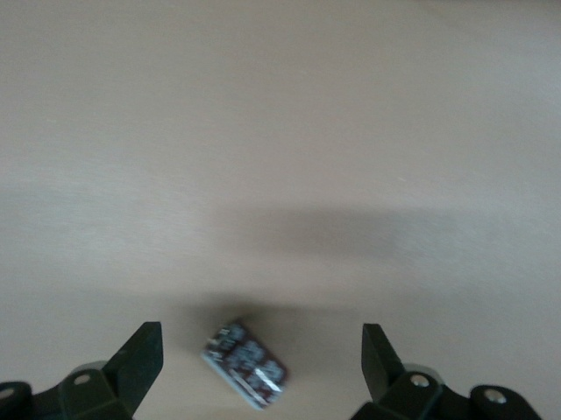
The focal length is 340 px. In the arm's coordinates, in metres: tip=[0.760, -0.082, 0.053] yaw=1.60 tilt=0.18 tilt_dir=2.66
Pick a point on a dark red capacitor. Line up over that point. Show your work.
Dark red capacitor: pixel (244, 366)
Going straight down, the gripper lands at: (260, 315)
Error right in the picture ~ -0.010 m
Error up in the picture ~ -0.022 m
Picture right, in the arm's axes = (cos(yaw), sin(yaw)) = (cos(1.60), sin(1.60)) = (-0.029, 1.000)
Picture up, in the arm's axes = (-sin(yaw), cos(yaw)) = (-1.000, -0.029)
Move = error right * picture right + error up * picture up = -0.010 * (-0.029, 1.000) + (-0.022) * (-1.000, -0.029) = (0.022, -0.009) m
Goal = tip + move = (0.760, -0.082) + (0.022, -0.009) = (0.782, -0.091) m
Length of the move = sqrt(0.022**2 + (-0.009)**2) = 0.024 m
Lined up to begin with (within 0.02 m)? 0.024 >= 0.02, so no
